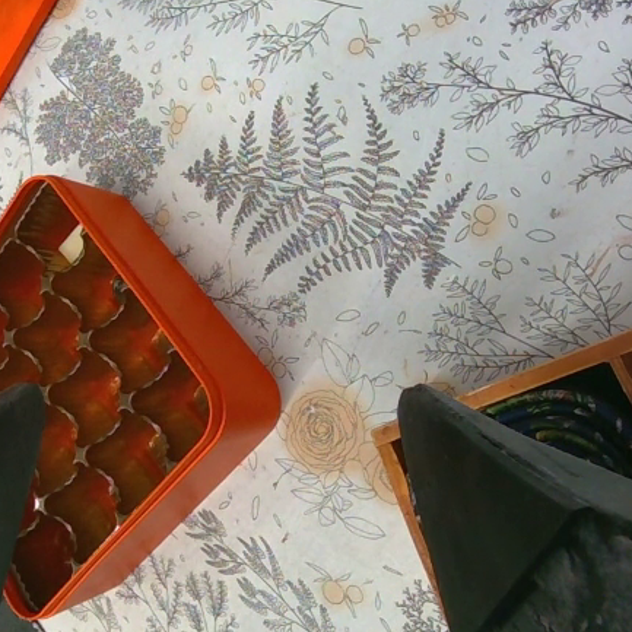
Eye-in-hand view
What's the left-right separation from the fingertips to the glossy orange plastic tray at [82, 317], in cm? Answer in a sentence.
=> The side offset from the fingertips to the glossy orange plastic tray at [82, 317] works out to 8 centimeters left.
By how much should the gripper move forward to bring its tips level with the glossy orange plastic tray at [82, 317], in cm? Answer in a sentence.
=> The fingertips would come level with the glossy orange plastic tray at [82, 317] after a forward move of 14 centimeters.
